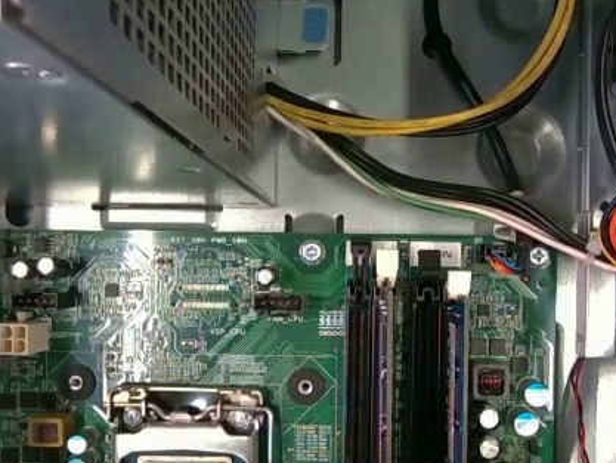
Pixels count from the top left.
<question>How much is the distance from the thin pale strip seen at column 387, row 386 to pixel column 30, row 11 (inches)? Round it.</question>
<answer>5</answer>
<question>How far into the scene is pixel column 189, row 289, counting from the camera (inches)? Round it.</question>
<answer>8</answer>
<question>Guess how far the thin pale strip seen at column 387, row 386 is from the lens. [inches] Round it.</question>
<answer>7</answer>
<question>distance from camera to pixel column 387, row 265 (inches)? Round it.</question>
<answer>7</answer>
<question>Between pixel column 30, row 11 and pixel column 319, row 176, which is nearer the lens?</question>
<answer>pixel column 30, row 11</answer>
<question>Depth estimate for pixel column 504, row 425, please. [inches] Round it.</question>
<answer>7</answer>
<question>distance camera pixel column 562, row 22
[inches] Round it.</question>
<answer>6</answer>
